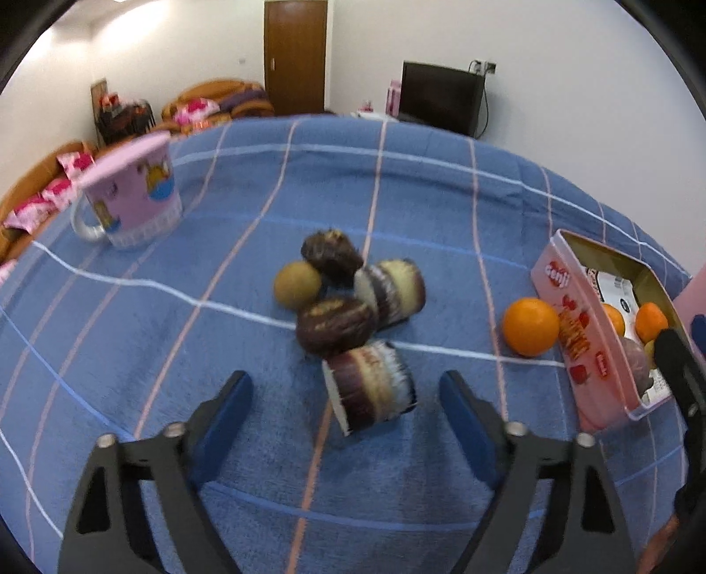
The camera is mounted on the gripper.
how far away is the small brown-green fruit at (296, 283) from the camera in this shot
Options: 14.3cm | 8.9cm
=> 14.3cm
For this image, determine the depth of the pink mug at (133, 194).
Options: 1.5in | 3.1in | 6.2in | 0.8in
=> 6.2in
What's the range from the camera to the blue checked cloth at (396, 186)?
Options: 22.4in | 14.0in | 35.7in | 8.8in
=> 8.8in
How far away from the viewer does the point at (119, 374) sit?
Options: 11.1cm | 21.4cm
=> 11.1cm
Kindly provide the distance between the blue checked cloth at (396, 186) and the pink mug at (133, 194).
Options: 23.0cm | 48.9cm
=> 23.0cm
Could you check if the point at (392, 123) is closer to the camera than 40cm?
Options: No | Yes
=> Yes
